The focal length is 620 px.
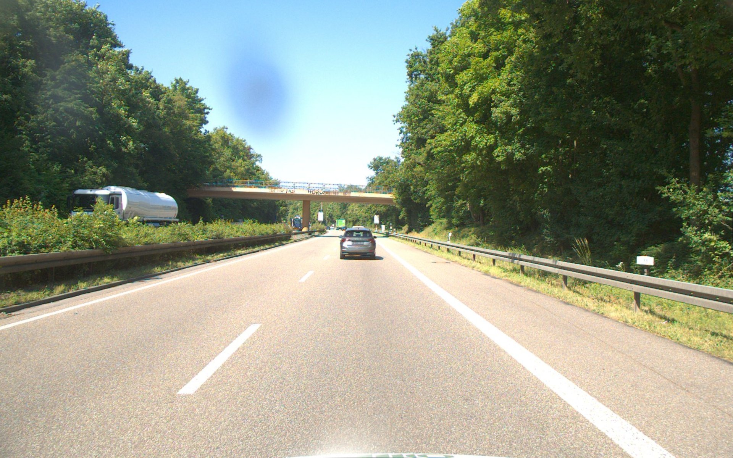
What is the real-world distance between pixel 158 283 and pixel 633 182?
532 inches

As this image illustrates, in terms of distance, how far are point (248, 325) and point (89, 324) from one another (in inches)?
95.8

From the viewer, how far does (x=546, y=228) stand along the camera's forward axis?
25.8 meters

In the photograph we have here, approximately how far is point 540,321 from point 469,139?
1575cm

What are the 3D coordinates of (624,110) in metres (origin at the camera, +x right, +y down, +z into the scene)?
(7.14, -3.09, 17.46)

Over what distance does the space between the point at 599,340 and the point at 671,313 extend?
3.34 meters

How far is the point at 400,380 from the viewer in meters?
6.36

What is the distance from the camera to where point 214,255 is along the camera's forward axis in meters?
28.0

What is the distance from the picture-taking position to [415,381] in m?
6.32

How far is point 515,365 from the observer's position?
277 inches

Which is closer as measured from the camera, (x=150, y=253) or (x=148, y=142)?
(x=150, y=253)

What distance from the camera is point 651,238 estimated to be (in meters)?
18.1

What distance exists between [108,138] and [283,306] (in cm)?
5064

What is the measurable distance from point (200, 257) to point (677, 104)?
18257 mm

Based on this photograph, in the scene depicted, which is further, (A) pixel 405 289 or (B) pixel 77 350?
(A) pixel 405 289

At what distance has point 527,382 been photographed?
623 cm

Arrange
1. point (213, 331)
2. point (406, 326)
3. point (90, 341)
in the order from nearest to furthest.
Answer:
1. point (90, 341)
2. point (213, 331)
3. point (406, 326)

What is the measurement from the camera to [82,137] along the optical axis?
54837 mm

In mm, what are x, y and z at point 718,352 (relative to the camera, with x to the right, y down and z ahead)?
(4379, 1531, 7799)

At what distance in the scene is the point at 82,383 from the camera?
6.00 m

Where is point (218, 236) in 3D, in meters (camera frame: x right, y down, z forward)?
(-7.35, 0.52, 29.49)

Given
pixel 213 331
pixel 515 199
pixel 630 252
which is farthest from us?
pixel 515 199
